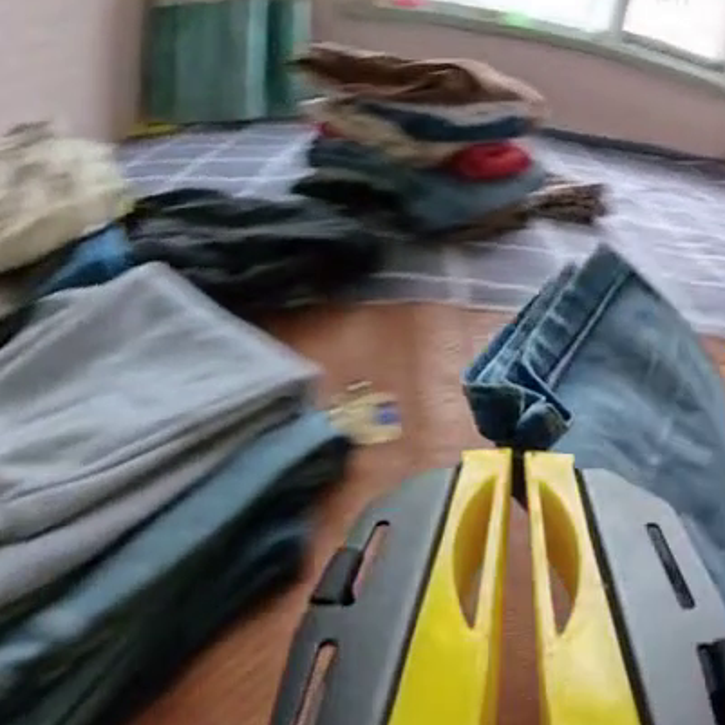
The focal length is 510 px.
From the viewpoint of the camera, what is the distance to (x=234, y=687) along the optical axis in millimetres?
257

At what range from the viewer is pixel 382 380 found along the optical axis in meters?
0.520

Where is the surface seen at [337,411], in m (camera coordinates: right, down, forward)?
(-0.024, 0.045, 0.483)

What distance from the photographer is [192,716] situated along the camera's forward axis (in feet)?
0.797

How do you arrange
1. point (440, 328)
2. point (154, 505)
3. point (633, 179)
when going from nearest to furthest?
point (154, 505), point (440, 328), point (633, 179)

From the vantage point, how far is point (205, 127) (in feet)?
5.941

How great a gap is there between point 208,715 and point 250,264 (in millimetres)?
448

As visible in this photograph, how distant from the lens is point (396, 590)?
0.081m

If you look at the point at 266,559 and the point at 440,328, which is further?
the point at 440,328

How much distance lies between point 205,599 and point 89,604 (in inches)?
2.95

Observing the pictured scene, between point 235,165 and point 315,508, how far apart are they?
1.150m

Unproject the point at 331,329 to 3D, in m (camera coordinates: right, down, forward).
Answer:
(-0.036, -0.038, 0.601)

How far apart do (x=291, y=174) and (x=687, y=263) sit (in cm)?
92.9

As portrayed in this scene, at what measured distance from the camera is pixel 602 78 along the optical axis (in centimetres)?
185.7

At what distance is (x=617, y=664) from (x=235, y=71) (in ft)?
6.707

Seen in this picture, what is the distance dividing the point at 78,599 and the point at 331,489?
0.687 feet

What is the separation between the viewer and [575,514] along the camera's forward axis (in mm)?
90

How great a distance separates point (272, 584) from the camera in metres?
0.318

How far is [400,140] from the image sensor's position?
2.561 ft

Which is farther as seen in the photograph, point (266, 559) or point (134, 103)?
point (134, 103)

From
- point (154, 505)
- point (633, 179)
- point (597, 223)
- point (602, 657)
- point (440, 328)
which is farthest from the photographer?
point (633, 179)

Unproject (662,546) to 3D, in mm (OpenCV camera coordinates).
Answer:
(54, 33, 77)

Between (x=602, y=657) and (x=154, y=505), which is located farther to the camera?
(x=154, y=505)
